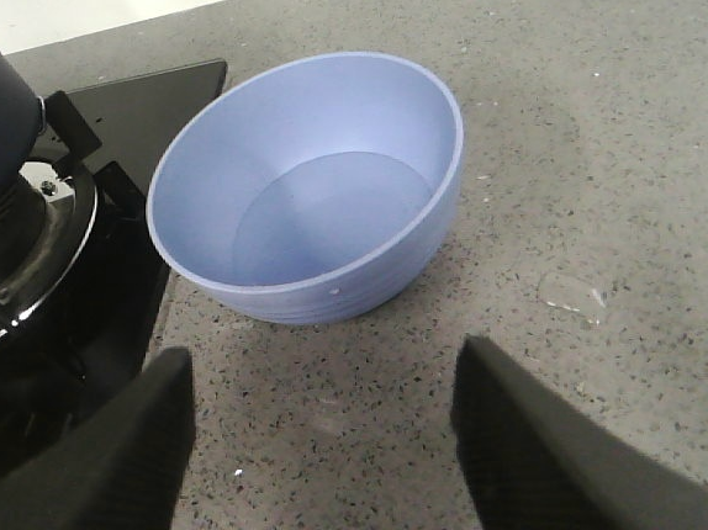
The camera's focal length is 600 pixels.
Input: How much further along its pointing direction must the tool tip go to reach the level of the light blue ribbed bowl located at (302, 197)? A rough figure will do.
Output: approx. 22 cm
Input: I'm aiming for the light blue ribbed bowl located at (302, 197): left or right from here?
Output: left
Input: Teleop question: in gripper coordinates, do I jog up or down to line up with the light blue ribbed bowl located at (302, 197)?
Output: down
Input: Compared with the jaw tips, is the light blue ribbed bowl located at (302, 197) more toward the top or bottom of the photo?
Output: top
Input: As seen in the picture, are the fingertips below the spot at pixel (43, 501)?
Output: no
